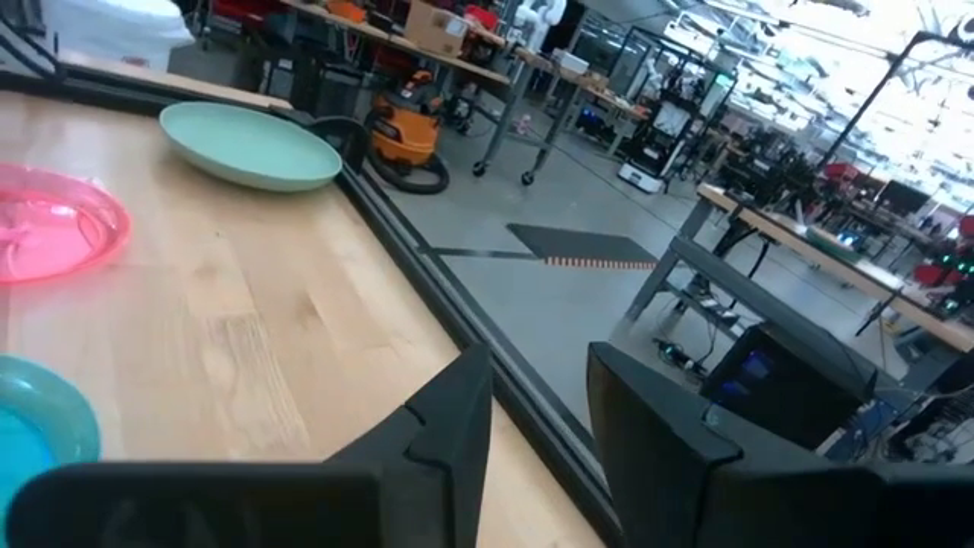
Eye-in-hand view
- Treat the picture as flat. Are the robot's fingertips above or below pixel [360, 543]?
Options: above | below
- above
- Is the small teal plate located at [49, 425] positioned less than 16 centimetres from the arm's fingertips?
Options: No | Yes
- No
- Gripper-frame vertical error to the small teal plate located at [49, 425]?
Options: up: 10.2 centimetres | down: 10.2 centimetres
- down: 10.2 centimetres
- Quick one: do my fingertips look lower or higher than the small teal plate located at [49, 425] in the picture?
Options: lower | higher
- higher
